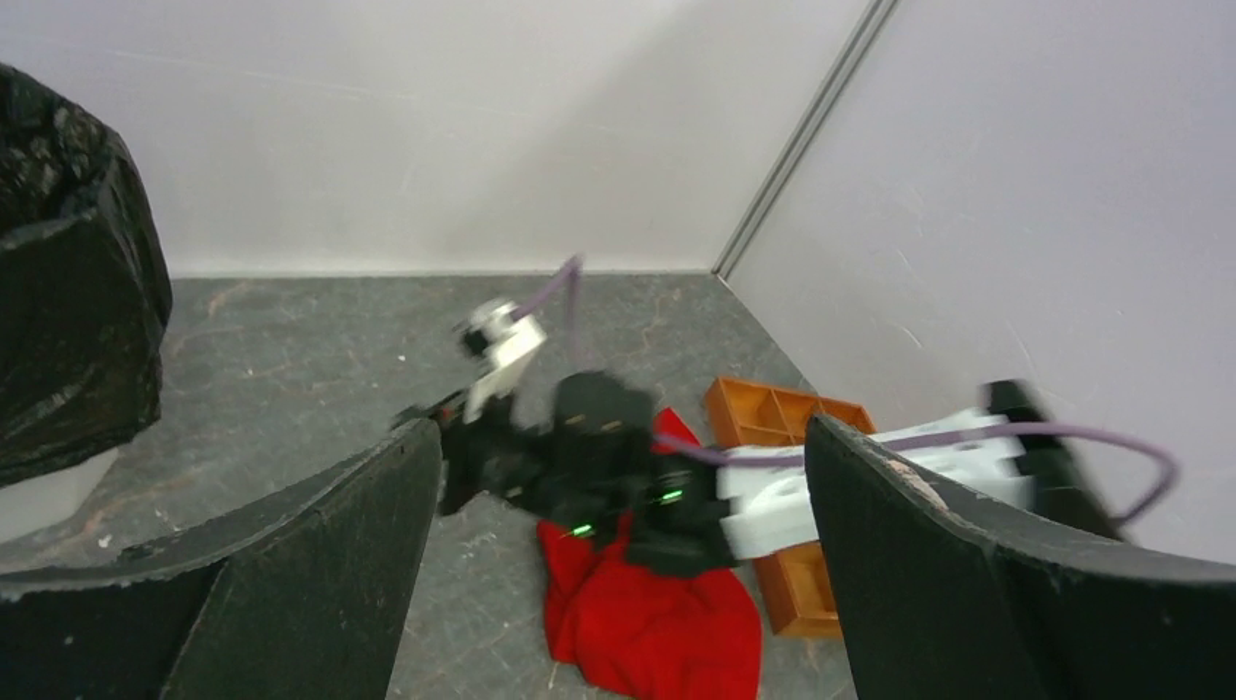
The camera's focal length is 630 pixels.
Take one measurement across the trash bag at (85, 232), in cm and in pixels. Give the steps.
Real size ≈ 22.5 cm
Edge pixels: (85, 111), (85, 458)
Size in pixels = 458 - 111 = 347 px
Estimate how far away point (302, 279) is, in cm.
77.0
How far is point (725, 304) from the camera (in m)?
1.125
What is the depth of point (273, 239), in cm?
74.8
